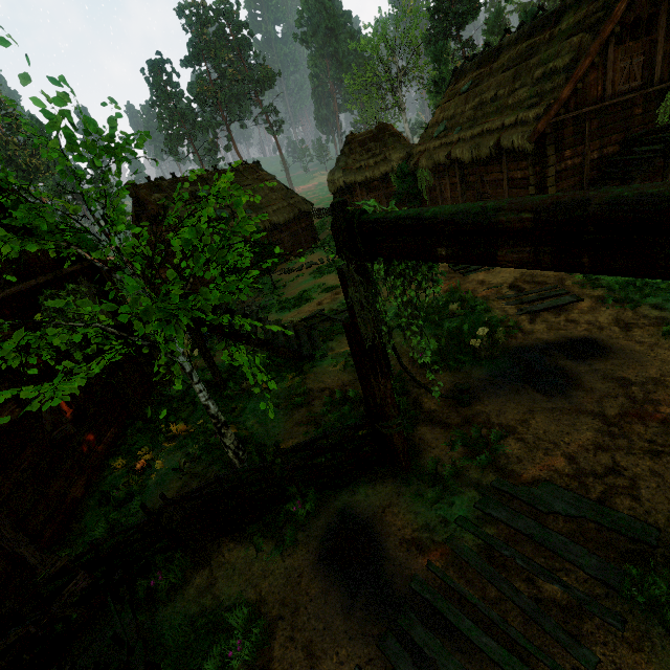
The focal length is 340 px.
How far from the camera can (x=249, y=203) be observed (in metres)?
25.1

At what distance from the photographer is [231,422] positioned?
6.97 m

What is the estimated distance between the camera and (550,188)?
13.0 m

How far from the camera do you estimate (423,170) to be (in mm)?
21828

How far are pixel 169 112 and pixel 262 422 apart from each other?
75.4 meters

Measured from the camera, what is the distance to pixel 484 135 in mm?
15500

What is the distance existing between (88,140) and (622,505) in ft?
22.4

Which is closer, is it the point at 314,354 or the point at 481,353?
the point at 481,353

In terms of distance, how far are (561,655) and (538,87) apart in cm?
1698

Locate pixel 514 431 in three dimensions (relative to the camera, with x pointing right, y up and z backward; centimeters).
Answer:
(265, -143, -495)

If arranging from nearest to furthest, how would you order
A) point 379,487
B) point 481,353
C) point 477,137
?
1. point 379,487
2. point 481,353
3. point 477,137

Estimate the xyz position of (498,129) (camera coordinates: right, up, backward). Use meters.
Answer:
(7.15, 8.98, -14.62)

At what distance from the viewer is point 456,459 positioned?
4801 millimetres

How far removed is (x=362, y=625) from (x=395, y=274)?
139 inches

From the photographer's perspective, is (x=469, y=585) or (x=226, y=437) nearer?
(x=469, y=585)

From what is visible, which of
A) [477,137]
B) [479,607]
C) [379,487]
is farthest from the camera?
[477,137]

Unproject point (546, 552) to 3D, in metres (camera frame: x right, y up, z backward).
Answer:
(2.21, -2.26, -3.49)

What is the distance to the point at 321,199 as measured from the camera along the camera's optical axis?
5925 cm

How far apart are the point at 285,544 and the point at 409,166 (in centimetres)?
2427

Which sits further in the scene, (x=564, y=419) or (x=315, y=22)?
(x=315, y=22)

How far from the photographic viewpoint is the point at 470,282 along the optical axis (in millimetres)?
10164

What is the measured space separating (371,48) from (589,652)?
226 feet

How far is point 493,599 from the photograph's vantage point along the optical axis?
326 centimetres
